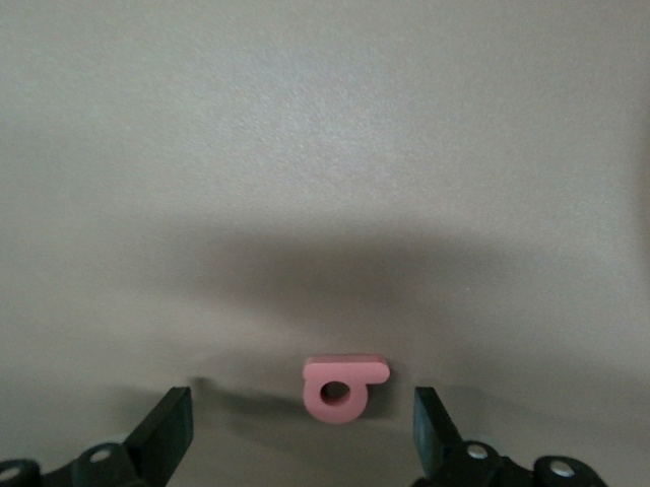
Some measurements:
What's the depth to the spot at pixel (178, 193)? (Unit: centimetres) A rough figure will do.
About 15 centimetres from the camera.
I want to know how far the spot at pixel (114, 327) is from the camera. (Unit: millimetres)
Roughly 156 millimetres from the viewpoint.
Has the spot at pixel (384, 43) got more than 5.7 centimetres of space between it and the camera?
Yes
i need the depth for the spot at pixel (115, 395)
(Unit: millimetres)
160 millimetres from the camera.
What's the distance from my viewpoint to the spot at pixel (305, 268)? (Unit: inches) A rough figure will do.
Around 6 inches.
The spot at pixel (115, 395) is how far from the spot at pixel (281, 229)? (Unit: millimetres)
approx 97 millimetres
